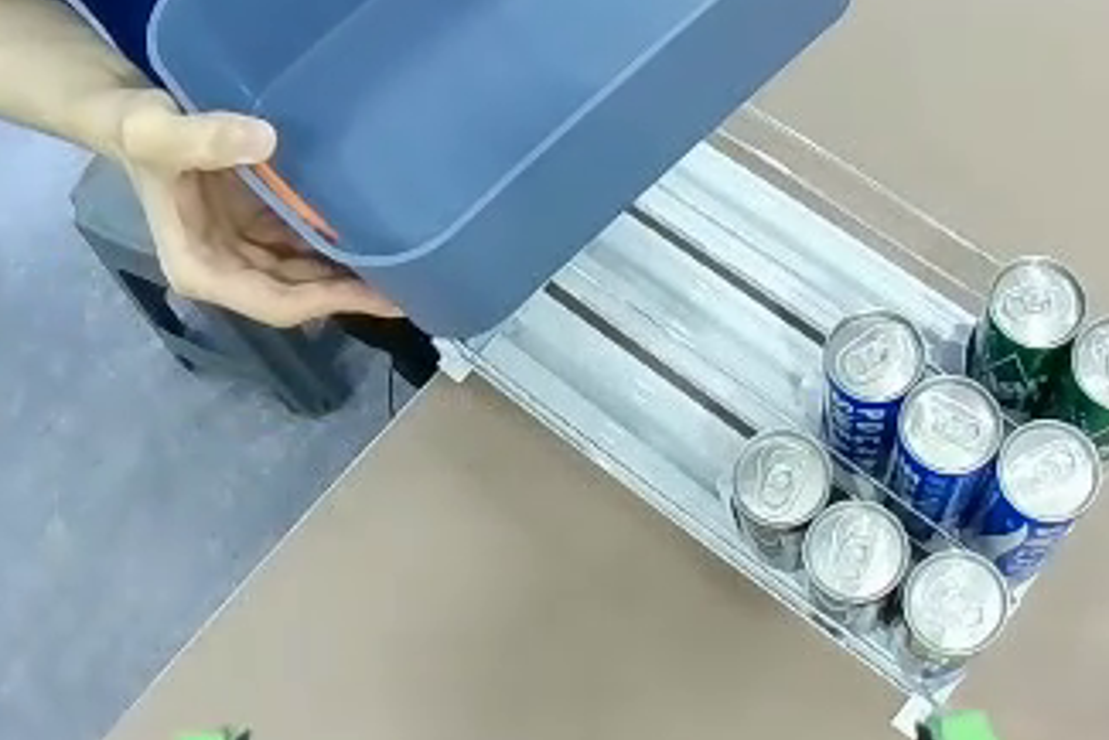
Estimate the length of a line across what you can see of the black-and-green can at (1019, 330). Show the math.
True span ≈ 4.7 cm
Edge pixels: (979, 316), (1066, 348)
Apparent span = √((1066 - 979)² + (348 - 316)²) = 93 px
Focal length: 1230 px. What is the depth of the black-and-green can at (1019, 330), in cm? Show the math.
Distance = focal length × true span / apparent span = 1230 × 4.7 / 93 = 62.2 cm
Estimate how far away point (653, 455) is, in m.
0.751
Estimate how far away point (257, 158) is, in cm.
45.7
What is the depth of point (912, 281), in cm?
76.3
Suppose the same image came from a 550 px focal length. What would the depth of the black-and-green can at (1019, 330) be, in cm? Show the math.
Distance = focal length × true span / apparent span = 550 × 4.7 / 93 = 27.8 cm
